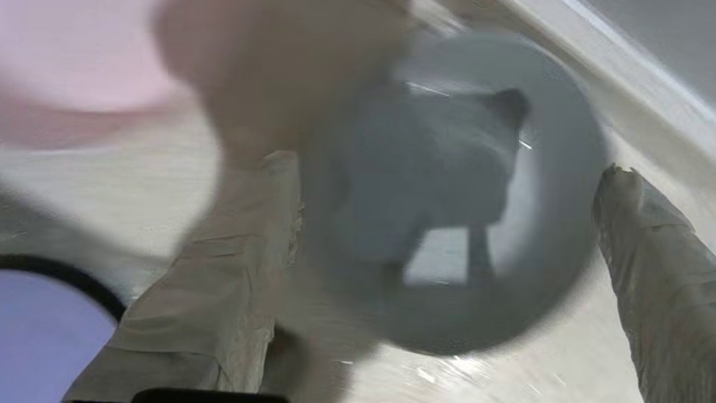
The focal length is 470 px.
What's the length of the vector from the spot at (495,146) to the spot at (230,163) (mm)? About 125mm
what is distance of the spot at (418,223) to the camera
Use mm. About 228mm
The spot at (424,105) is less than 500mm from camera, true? Yes
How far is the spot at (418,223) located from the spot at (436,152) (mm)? About 35mm
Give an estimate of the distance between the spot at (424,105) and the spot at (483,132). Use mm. About 31mm
